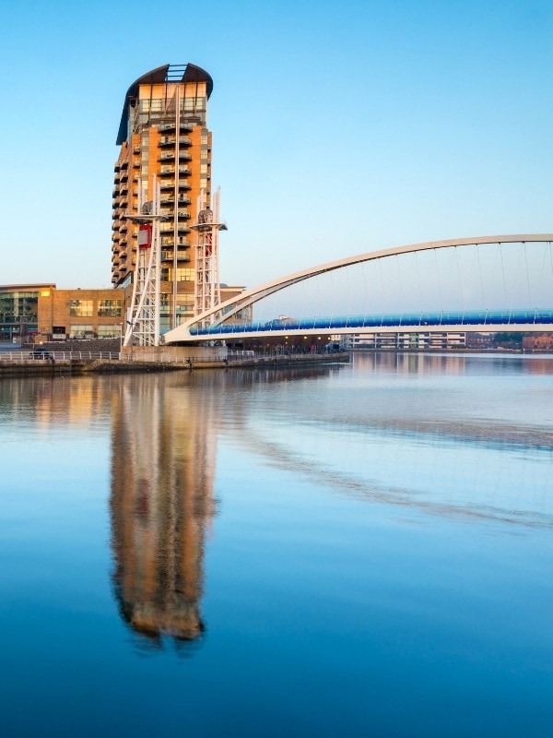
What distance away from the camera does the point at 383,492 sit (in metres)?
17.6

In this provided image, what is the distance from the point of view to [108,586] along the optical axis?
395 inches

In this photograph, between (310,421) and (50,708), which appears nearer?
(50,708)

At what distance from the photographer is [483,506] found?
1616 centimetres

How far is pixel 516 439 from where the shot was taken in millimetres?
28812

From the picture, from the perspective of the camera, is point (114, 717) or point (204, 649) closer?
point (114, 717)

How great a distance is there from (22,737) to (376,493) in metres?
11.8

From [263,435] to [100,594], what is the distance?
1858 cm

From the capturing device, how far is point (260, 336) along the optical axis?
252 feet

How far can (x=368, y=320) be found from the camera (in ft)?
239

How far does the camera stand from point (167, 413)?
113 feet

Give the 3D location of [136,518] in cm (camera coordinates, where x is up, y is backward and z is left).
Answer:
(-268, -1373, 250)

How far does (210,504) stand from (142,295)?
6454 centimetres

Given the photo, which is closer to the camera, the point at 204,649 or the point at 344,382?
the point at 204,649

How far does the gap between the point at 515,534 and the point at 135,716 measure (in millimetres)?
8765

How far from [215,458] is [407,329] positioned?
4566 cm

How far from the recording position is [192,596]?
31.8ft

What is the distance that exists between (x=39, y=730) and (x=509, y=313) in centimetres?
6185

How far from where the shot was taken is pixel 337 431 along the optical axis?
30641 mm

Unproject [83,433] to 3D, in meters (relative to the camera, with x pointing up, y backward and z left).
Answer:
(-2.24, -26.80, 6.76)

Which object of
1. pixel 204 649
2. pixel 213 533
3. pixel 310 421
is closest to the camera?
pixel 204 649

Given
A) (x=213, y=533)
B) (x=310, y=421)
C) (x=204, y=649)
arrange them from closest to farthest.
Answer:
(x=204, y=649) < (x=213, y=533) < (x=310, y=421)

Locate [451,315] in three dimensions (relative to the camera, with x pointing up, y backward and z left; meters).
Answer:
(4.61, -66.56, -15.18)
